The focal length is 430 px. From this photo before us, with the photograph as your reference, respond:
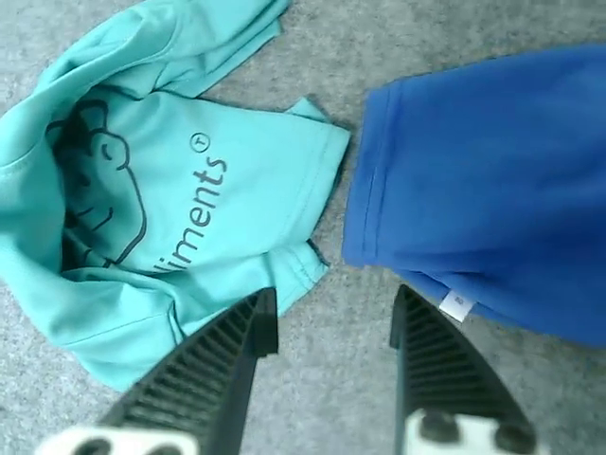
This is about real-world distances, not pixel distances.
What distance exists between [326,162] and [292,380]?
0.136 m

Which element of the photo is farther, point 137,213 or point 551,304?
point 137,213

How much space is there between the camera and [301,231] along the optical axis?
9.75 inches

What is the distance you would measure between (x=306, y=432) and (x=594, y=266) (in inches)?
7.54

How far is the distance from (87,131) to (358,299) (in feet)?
0.605

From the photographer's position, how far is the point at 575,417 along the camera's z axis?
0.831ft

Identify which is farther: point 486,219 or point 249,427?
point 249,427

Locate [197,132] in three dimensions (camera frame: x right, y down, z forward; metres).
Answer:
(-0.059, -0.054, 0.241)

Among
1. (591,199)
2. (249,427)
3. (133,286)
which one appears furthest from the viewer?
(249,427)

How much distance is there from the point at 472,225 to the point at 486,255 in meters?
0.019

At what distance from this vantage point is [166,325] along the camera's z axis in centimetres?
24.1

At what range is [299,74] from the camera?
9.76 inches

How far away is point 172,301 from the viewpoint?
0.247 metres

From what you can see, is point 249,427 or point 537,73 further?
point 249,427

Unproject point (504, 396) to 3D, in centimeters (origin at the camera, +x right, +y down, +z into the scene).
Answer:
(4.0, 3.3, 8.4)

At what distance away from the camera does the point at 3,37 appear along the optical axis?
0.265 m

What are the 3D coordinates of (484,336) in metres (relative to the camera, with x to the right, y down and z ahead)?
(0.108, 0.063, 0.253)

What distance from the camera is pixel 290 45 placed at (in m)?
0.247

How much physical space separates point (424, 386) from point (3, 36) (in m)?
0.315

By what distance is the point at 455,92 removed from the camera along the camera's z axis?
22.9cm

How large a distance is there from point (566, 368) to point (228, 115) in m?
0.245

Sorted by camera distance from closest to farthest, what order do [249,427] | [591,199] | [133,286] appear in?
[591,199]
[133,286]
[249,427]

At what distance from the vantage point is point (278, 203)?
244mm
